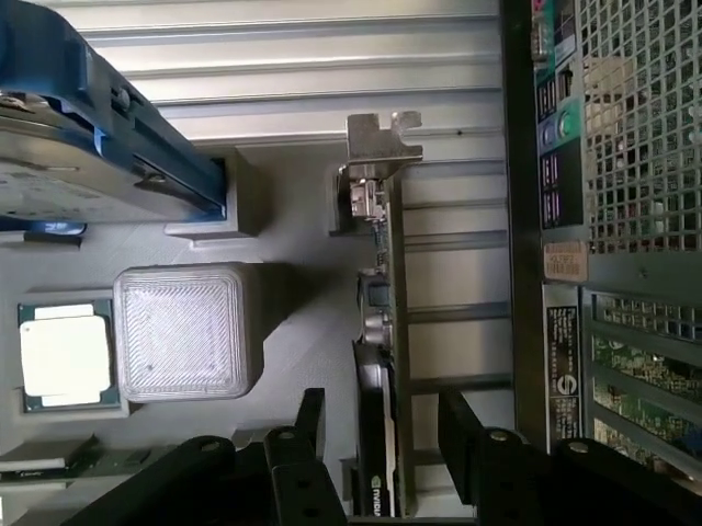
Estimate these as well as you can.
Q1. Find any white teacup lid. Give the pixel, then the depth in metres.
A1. This photo doesn't show any white teacup lid.

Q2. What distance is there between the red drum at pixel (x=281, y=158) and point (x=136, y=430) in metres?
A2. No red drum in view, so I can't say.

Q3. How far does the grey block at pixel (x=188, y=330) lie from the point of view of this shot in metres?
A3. About 0.087 m

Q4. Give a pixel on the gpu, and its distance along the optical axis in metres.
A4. (x=384, y=318), 0.154 m

